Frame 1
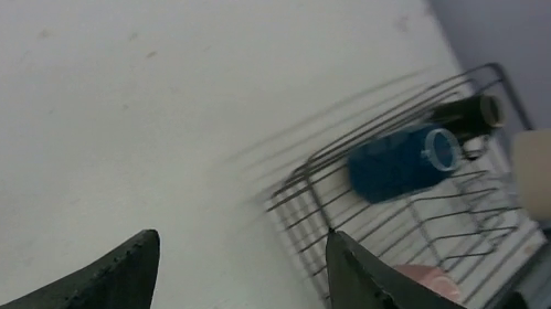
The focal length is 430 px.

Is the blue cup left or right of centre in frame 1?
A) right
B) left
A)

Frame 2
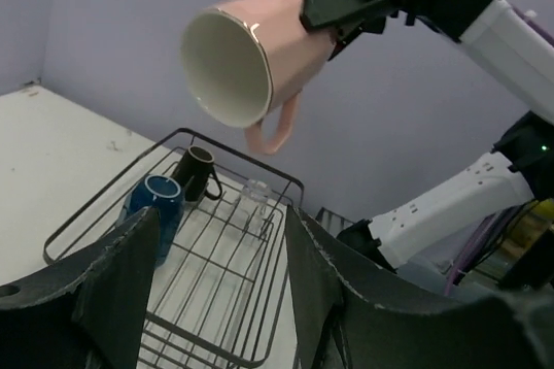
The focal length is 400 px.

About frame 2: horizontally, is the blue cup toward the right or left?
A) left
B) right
A)

